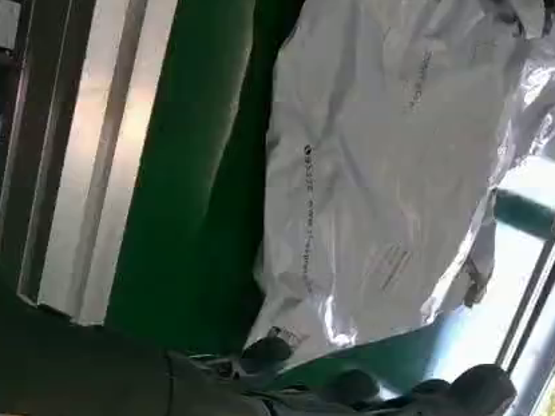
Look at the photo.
Which one is deeper in the image, pixel (503, 284) or pixel (80, 90)? Pixel (503, 284).
camera to pixel (110, 137) distance pls
Roughly is fine. 0.32 metres.
I want to know how far pixel (110, 137) is from pixel (133, 269). Roughly is fine. 0.09 metres.
depth of pixel (448, 99)
Roughly is fine. 0.39 metres.
